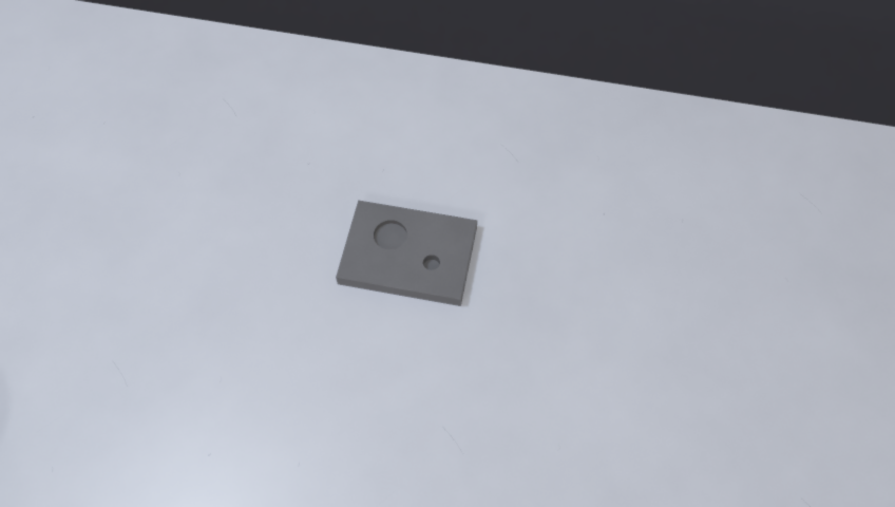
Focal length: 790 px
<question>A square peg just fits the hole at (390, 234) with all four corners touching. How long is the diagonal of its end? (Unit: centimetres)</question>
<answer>1.9</answer>
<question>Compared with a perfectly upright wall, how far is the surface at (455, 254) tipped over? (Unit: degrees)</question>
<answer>90</answer>
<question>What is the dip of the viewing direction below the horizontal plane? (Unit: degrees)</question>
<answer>62</answer>
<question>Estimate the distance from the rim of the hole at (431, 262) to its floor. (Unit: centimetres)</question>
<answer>0.6</answer>
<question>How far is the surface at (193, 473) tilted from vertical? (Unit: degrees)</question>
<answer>90</answer>
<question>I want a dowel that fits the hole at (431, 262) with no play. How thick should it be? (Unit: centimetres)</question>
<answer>1.0</answer>
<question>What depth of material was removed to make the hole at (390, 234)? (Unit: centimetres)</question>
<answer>0.4</answer>
